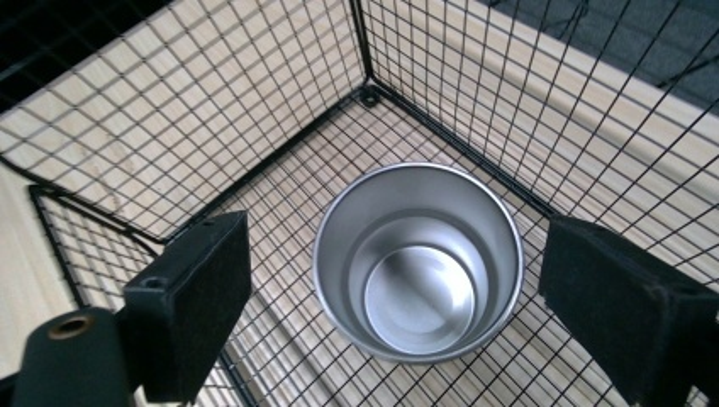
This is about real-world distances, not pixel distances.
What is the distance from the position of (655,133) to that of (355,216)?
0.21m

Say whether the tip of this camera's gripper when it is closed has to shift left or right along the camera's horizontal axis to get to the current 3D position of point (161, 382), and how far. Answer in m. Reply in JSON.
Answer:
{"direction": "left", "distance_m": 0.037}

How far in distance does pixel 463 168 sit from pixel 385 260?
10.4 centimetres

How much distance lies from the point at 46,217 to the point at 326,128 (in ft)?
0.59

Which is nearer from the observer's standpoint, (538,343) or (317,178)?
(538,343)

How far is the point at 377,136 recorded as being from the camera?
0.27 metres

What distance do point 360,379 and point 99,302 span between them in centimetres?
18.8

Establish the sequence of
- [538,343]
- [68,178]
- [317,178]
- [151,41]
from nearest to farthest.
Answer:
[538,343], [317,178], [68,178], [151,41]

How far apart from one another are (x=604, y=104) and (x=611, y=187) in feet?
0.21

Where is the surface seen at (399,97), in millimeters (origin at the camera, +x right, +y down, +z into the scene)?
(31, -80, 280)

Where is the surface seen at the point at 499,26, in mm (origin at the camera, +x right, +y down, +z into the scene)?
(115, -145, 301)

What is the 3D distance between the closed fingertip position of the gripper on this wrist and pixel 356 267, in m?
0.06

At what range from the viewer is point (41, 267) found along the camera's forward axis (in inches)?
10.82

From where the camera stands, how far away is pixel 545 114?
10.08 inches

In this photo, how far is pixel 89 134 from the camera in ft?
1.07

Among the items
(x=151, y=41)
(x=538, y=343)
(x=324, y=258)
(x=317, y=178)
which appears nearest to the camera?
(x=324, y=258)

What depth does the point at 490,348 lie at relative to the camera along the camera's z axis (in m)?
0.20

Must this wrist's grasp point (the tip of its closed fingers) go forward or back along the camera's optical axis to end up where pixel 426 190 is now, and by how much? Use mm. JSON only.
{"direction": "forward", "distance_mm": 53}

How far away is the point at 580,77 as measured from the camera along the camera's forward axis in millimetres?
263

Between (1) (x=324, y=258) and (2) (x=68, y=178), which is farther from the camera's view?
(2) (x=68, y=178)

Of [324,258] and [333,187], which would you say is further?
[333,187]

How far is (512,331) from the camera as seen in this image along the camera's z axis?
202 millimetres

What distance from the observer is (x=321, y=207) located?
0.835 ft

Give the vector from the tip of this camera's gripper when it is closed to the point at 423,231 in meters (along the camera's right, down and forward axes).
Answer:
(0.022, 0.007, 0.064)

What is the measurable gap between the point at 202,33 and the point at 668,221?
412 mm

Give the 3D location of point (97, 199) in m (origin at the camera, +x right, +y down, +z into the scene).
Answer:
(-0.210, -0.003, 0.295)

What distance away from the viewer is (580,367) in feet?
0.62
